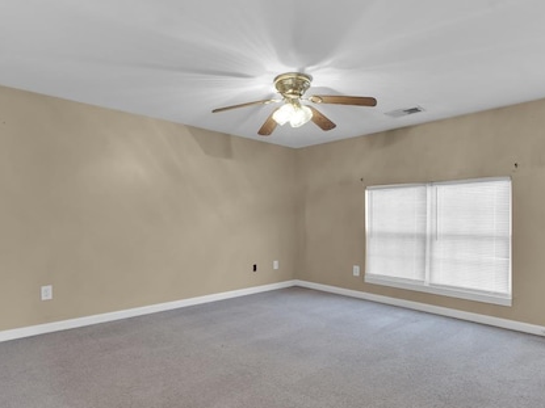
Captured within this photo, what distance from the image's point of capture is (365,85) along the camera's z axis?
3235 millimetres

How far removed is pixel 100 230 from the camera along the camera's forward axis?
150 inches

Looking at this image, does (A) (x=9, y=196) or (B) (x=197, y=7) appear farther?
(A) (x=9, y=196)

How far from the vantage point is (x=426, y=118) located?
13.8 feet

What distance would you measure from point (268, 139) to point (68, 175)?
2659mm

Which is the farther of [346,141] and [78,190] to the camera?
[346,141]

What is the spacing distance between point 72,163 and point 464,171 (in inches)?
159

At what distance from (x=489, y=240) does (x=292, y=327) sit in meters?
2.21

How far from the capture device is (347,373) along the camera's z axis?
259 centimetres

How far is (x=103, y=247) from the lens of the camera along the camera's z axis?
3.82 meters

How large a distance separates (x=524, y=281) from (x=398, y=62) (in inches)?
97.1

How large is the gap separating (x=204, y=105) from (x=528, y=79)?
2.86m

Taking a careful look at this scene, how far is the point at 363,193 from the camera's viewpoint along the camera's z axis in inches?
197

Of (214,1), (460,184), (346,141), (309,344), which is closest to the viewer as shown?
(214,1)

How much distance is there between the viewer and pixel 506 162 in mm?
3754

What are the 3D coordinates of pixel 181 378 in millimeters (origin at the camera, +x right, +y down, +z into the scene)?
(-616, 1187, 2484)

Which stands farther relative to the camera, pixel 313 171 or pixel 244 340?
pixel 313 171

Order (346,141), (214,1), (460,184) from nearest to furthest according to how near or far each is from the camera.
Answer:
1. (214,1)
2. (460,184)
3. (346,141)

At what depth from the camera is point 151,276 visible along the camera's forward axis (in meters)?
4.17

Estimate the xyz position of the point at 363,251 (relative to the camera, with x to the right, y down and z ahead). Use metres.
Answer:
(1.21, 0.64, 4.98)

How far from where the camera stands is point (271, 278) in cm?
548

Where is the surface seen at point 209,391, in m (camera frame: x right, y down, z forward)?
(-0.40, 1.18, 2.30)

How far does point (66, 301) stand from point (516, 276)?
4.37 m
